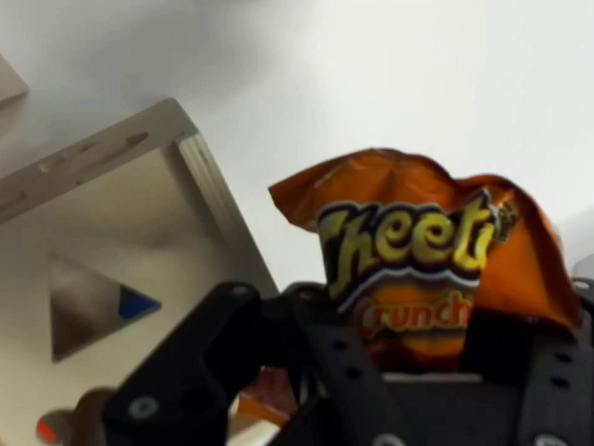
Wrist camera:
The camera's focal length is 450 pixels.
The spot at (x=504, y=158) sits 392 mm from the camera.
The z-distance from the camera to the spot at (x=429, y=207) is 113 mm.
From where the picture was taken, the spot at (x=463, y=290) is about 108 mm away.
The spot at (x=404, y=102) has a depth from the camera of 342 mm.
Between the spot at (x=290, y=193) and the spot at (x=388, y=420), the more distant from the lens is the spot at (x=290, y=193).
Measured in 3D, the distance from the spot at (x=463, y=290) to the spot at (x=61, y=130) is 256 mm.
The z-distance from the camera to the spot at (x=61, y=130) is 272 mm.
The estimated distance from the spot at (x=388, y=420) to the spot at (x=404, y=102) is 301 mm.
